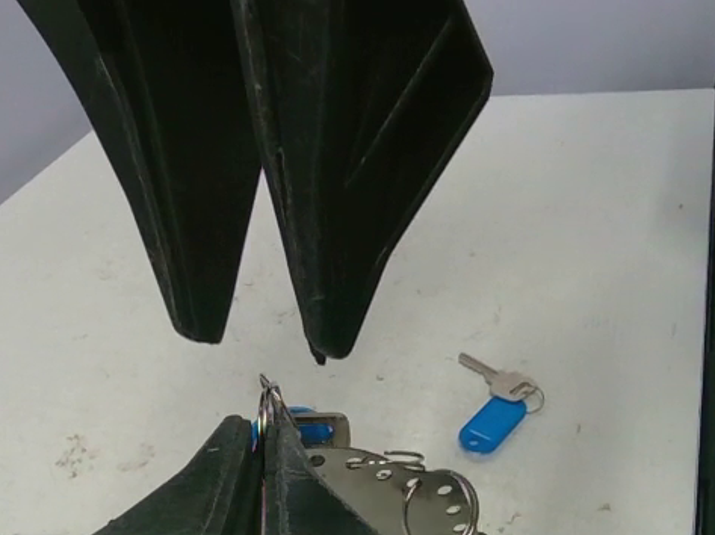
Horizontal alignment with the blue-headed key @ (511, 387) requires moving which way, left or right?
Right.
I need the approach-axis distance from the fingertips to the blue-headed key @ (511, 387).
Approx. 15.1 cm.
